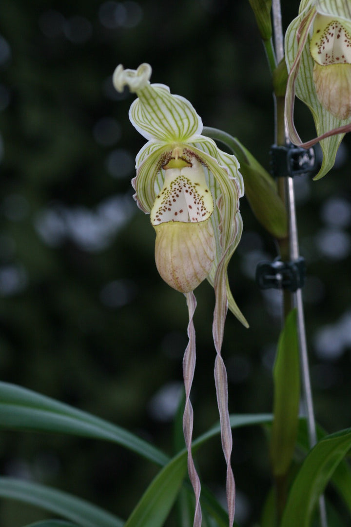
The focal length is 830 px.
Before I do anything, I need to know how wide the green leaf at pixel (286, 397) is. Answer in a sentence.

The true width of the green leaf at pixel (286, 397) is 1.1 cm.

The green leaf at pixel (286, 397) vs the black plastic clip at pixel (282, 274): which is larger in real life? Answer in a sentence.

Between the black plastic clip at pixel (282, 274) and the green leaf at pixel (286, 397), the one that would be longer end to end is the green leaf.

